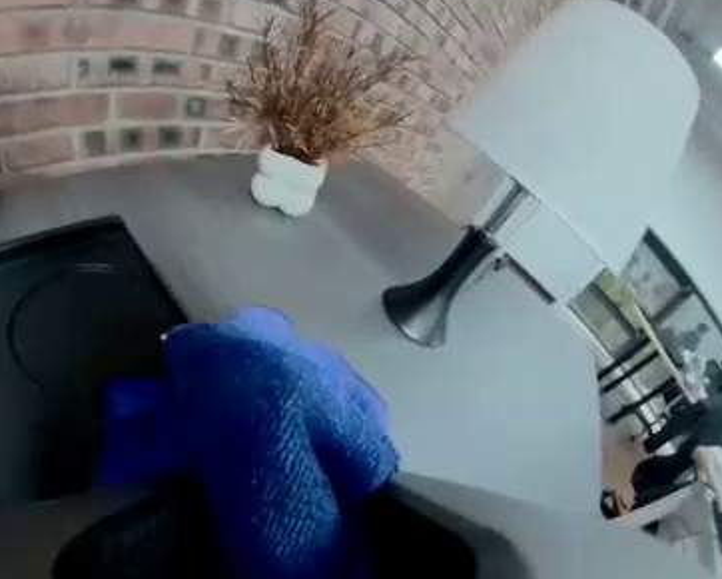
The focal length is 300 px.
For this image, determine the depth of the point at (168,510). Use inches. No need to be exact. Around 2 inches.
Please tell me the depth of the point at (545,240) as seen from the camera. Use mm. Depth: 2924 millimeters.
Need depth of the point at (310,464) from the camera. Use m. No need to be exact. It's 0.07 meters away.
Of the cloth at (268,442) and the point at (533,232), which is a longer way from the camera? That would be the point at (533,232).
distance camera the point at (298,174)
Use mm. Roughly 382 millimeters from the viewpoint.
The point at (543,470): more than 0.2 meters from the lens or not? Yes
